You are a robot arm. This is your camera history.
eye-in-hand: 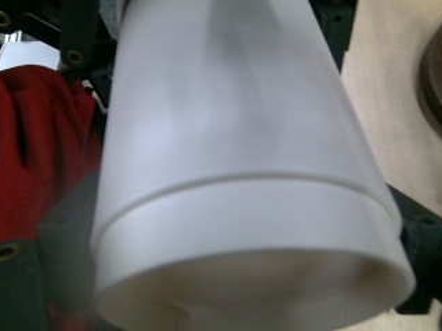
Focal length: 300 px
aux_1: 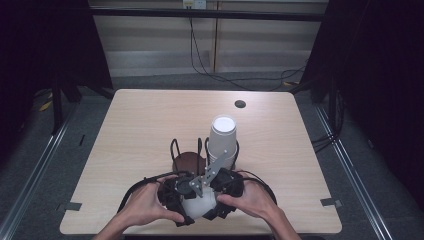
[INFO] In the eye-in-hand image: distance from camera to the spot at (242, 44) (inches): 2.7
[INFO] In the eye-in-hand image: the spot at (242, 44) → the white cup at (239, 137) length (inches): 1.0
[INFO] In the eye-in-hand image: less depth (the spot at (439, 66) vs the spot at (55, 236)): spot at (55, 236)
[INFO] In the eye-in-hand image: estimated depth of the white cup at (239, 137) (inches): 2.3
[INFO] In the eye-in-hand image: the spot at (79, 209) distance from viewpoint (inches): 2.9
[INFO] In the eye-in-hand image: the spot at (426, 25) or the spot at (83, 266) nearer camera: spot at (83, 266)
